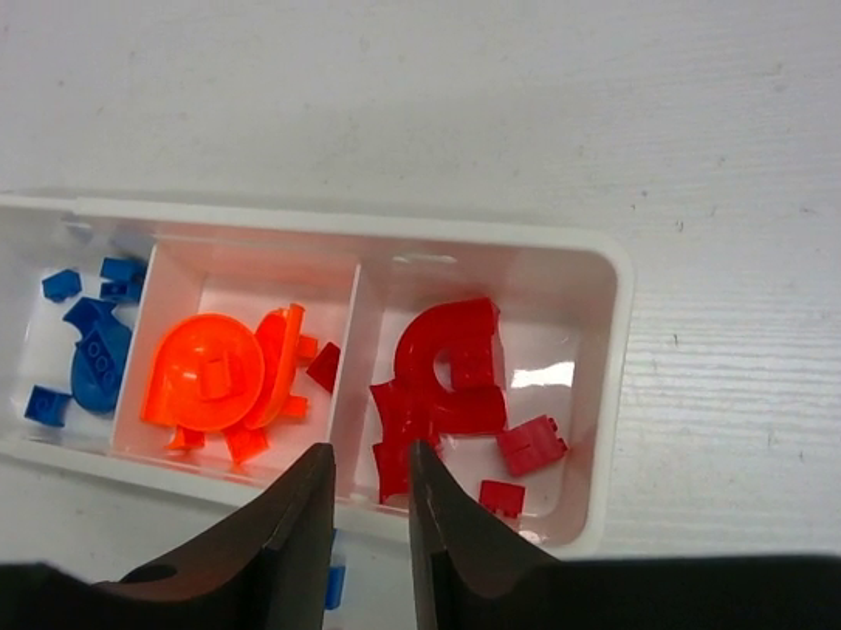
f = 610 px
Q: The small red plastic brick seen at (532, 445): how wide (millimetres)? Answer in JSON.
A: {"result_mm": 20}
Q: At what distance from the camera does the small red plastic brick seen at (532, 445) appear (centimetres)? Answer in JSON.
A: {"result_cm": 21.3}
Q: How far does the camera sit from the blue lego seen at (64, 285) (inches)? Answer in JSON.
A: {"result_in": 11.5}
